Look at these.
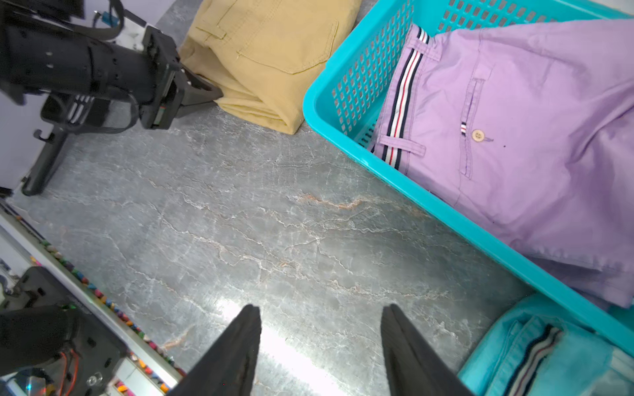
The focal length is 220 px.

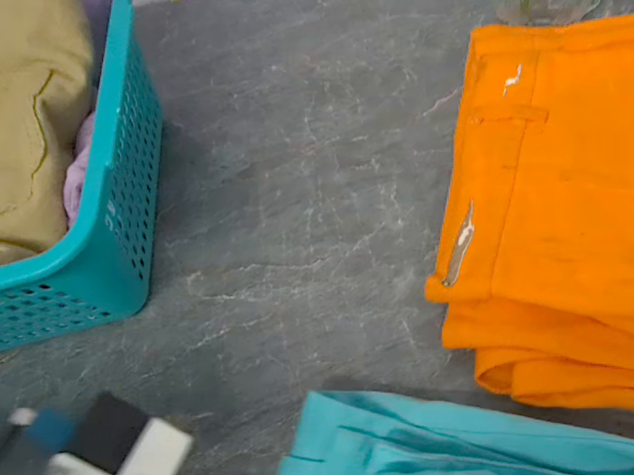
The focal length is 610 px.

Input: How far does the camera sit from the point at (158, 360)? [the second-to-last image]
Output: About 270 millimeters
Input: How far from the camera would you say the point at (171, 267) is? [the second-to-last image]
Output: About 299 millimeters
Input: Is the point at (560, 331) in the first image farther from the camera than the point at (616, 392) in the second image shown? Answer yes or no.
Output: No
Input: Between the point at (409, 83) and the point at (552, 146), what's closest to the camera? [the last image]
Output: The point at (552, 146)
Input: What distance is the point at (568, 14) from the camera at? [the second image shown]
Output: About 464 millimeters
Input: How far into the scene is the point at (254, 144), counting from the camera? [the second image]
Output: About 511 millimeters
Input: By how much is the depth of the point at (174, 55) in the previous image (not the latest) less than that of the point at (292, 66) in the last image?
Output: 291 millimeters
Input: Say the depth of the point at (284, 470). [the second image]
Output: About 317 millimeters
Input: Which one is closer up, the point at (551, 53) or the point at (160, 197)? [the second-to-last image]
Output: The point at (551, 53)
